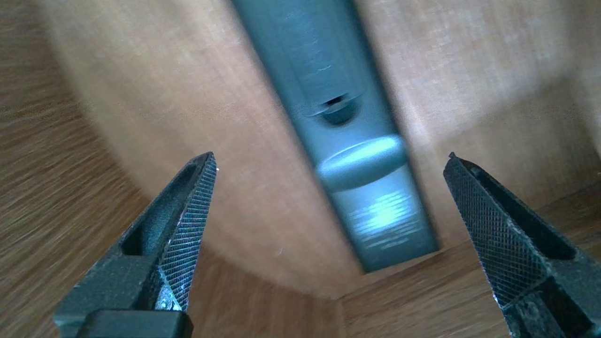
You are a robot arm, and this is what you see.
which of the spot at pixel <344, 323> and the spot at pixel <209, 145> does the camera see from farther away spot at pixel <344, 323>
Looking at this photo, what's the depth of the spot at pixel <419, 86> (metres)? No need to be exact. 0.15
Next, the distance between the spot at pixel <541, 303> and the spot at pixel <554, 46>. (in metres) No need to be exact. 0.13
